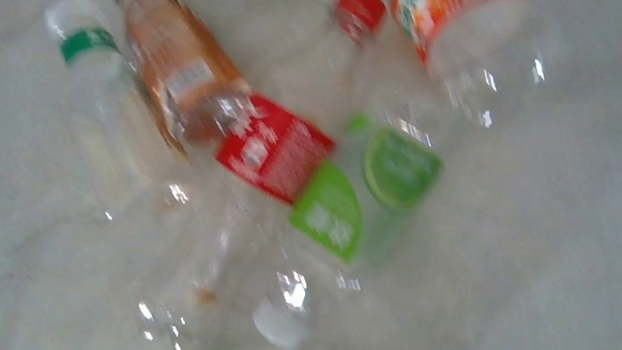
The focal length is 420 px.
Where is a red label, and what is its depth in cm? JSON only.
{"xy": [273, 149], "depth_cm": 23.1}
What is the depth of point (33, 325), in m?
0.352
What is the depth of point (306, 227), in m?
0.230
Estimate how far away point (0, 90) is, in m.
0.373
